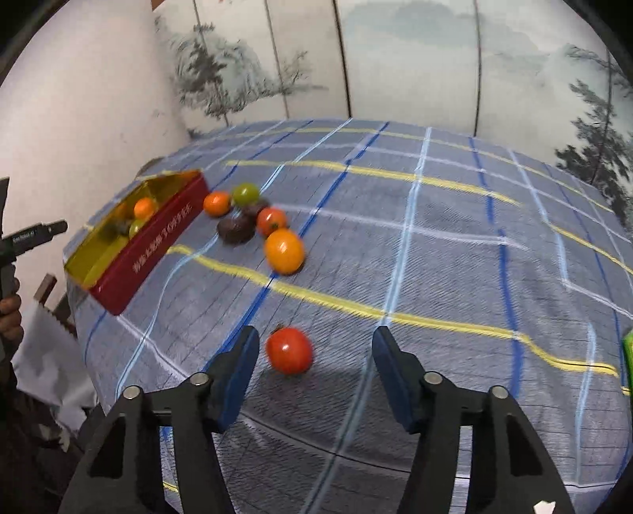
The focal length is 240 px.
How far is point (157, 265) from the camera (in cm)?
26.0
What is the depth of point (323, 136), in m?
0.474
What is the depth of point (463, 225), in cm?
22.8
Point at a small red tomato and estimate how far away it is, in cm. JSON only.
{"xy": [289, 348], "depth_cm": 14.5}
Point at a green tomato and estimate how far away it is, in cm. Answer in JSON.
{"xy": [247, 193], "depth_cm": 28.2}
